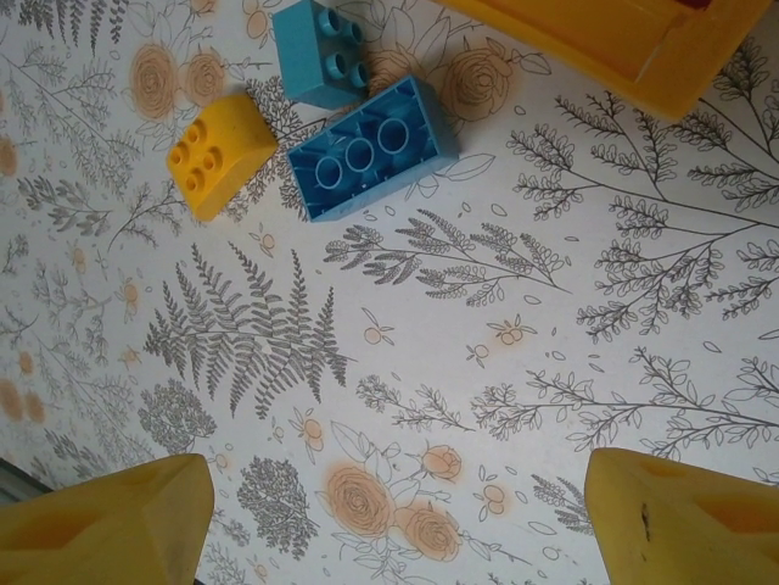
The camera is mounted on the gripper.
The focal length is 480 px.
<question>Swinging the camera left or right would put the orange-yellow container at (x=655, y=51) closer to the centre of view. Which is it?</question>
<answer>right</answer>
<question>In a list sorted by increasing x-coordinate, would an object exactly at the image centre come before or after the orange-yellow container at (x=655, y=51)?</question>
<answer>before</answer>
